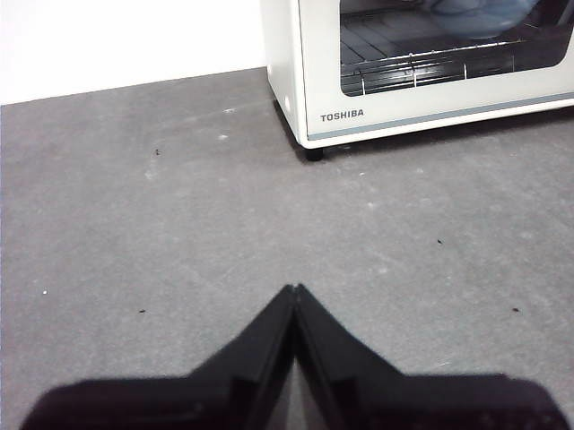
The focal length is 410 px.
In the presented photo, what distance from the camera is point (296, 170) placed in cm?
40.7

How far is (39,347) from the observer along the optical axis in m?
0.254

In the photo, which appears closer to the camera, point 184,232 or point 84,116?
point 184,232

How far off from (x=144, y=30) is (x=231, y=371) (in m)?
0.645

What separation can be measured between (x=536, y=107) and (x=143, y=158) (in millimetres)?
413

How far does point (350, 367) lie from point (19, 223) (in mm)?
383

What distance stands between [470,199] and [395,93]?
0.386ft

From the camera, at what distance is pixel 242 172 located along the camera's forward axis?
41.1 centimetres

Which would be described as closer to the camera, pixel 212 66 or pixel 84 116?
pixel 84 116

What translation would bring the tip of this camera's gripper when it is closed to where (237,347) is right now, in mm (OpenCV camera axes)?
(-13, -1, -33)

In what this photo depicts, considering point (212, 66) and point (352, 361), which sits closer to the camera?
point (352, 361)

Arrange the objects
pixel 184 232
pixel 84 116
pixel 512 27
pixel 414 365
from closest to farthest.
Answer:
pixel 414 365, pixel 184 232, pixel 512 27, pixel 84 116

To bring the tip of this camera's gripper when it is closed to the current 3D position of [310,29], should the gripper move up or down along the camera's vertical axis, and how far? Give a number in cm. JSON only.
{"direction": "up", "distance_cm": 18.0}

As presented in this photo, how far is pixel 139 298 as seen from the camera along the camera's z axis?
0.281m

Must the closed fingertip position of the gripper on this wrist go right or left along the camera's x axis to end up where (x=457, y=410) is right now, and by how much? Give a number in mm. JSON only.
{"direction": "right", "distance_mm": 19}

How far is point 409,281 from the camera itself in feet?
0.902

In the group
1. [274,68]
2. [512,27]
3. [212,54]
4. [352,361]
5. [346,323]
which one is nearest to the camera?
[352,361]

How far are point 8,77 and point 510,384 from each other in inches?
29.45

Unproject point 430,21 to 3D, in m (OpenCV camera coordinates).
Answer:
(0.115, -0.164, 0.344)

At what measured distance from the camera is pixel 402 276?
0.279 m

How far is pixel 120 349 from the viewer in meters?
0.248

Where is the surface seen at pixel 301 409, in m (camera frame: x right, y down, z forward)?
(0.004, 0.100, 0.209)

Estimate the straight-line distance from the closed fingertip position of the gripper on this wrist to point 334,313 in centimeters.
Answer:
14.1

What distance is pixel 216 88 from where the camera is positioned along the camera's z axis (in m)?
0.614

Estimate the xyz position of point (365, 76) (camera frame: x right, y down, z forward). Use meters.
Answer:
(0.064, -0.124, 0.362)

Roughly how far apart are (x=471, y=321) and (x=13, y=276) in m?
0.325

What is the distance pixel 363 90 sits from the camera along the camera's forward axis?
0.369 meters
